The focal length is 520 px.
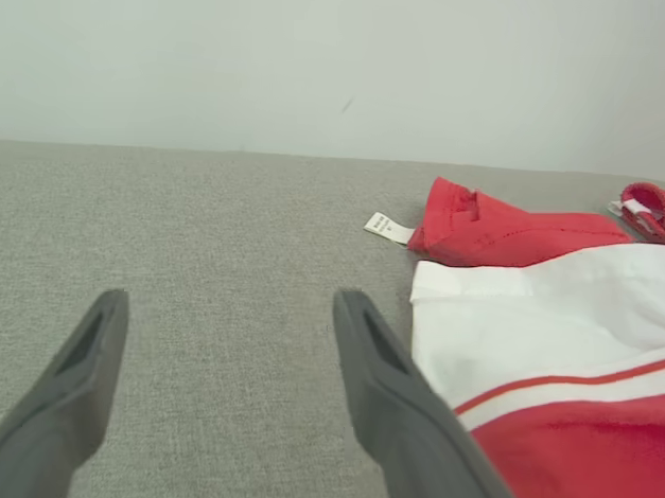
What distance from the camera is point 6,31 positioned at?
1.458ft

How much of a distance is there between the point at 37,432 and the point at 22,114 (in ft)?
1.753

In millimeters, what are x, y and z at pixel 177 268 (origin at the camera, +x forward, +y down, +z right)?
(270, 11, -83)

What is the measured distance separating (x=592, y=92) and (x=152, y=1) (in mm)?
565

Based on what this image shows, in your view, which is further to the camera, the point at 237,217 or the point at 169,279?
the point at 237,217

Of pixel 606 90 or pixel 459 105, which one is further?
pixel 606 90

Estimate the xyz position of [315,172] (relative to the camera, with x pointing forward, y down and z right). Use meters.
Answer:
(0.428, -0.062, -0.015)

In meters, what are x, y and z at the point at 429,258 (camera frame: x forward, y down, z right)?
(0.344, 0.006, 0.058)

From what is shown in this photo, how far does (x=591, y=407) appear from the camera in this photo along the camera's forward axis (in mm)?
201

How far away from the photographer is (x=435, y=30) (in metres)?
0.612

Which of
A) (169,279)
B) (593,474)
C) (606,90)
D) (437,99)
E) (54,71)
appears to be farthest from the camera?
(606,90)

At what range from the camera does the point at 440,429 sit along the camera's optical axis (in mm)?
75

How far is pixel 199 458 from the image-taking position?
0.191 m

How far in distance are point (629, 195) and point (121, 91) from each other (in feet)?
1.559

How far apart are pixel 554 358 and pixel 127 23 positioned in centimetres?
46.7

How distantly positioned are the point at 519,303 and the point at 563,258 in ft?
0.098

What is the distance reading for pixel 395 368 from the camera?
88mm

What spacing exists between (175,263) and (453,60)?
1.594 feet

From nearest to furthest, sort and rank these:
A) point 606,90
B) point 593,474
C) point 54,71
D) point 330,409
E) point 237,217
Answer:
point 593,474, point 330,409, point 237,217, point 54,71, point 606,90

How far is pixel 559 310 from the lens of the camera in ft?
0.868

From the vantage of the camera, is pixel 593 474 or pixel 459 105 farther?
pixel 459 105

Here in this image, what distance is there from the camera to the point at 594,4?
66.7cm

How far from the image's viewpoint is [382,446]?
8.2cm
